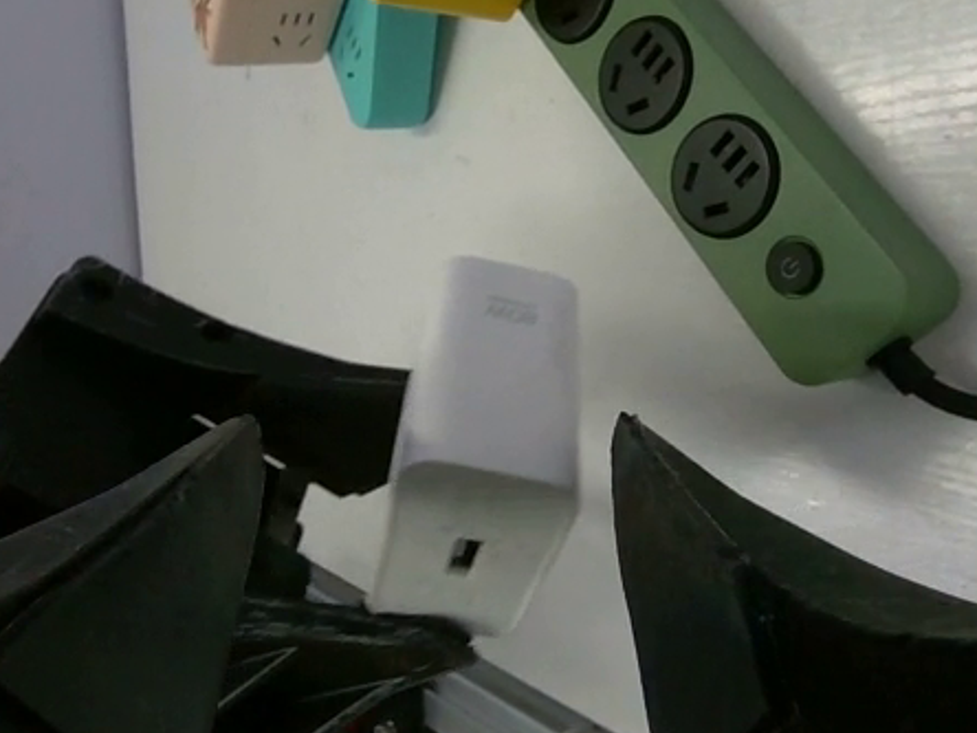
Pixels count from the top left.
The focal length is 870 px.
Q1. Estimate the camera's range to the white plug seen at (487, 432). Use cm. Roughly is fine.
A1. 15 cm.

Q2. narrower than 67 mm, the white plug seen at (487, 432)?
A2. Yep.

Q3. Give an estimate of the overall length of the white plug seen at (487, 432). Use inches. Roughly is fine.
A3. 3 in.

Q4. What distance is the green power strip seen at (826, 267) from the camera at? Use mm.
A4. 236 mm.

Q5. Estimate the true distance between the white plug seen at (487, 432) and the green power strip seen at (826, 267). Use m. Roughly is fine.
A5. 0.13 m.

